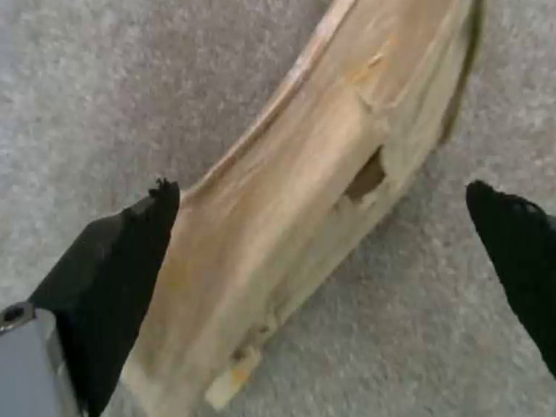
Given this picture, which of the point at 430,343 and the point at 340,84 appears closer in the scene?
the point at 340,84

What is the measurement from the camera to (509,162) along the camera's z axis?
152 millimetres

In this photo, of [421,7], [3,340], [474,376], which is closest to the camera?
[3,340]

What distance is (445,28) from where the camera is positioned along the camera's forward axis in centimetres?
9.8

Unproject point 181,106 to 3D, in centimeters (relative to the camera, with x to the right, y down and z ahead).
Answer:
(-4.6, -3.6, 16.9)

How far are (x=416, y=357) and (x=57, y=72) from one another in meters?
0.20

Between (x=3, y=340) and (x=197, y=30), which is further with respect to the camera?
(x=197, y=30)

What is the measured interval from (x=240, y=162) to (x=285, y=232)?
3.2cm

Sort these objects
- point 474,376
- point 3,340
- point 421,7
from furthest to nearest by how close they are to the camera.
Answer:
point 474,376 → point 421,7 → point 3,340

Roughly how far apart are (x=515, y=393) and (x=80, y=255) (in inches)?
6.77

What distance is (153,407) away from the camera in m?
0.12

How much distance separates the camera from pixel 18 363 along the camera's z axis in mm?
64

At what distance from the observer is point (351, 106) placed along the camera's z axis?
0.345 feet

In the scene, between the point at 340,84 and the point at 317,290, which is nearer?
the point at 340,84

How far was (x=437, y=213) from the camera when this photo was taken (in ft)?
0.51

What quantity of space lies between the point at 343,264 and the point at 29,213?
0.15 metres

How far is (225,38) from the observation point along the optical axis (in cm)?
16.7

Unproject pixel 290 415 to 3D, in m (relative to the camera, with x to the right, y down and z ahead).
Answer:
(0.006, 0.070, 0.161)

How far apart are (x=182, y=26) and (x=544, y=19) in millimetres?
167

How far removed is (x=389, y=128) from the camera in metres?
0.10

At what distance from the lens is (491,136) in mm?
152

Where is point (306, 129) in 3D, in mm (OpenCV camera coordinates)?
(9, -19, 113)

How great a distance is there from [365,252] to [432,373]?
0.163ft
